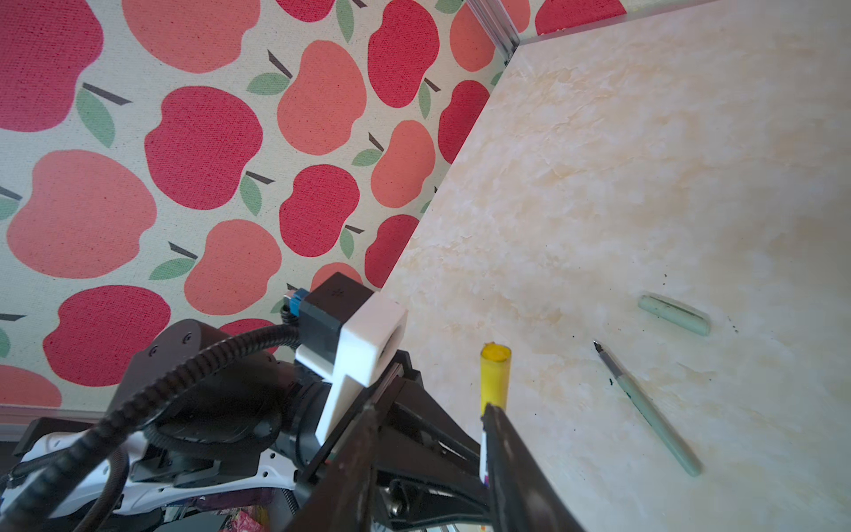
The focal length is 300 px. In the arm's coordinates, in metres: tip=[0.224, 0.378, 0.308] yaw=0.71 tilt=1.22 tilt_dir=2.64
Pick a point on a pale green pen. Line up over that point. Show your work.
Pale green pen: at (672, 440)
Where the gripper would land: (648, 454)
Gap right in the picture ≈ 0.023 m
Gap up in the picture ≈ 0.008 m
Picture right, in the arm's axes = (cos(yaw), sin(yaw)) = (cos(0.71), sin(0.71)) = (0.758, 0.652)
Picture up, in the arm's axes = (-sin(yaw), cos(yaw)) = (-0.652, 0.758)
Move = gap right * picture right + gap up * picture up = 0.023 * (0.758, 0.652) + 0.008 * (-0.652, 0.758) = (0.012, 0.021) m
Target = tip + move = (0.224, 0.378) + (0.012, 0.021) = (0.236, 0.399) m
Distance to move = sqrt(0.012^2 + 0.021^2) = 0.024 m
Lined up already (within 0.02 m)? 0.024 >= 0.02, so no
